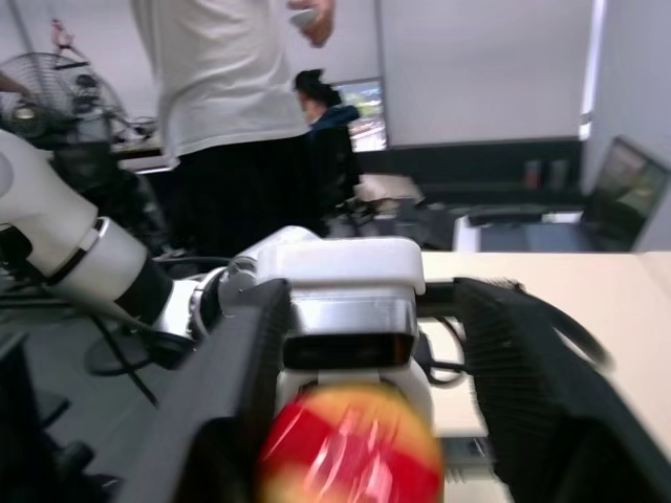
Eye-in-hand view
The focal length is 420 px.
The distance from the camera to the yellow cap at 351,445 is 72 millimeters.
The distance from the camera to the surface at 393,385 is 105 millimeters.
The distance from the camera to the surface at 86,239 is 280 millimeters.
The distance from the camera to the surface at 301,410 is 76 millimeters.
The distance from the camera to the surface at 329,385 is 102 millimeters.
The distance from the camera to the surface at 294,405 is 79 millimeters.
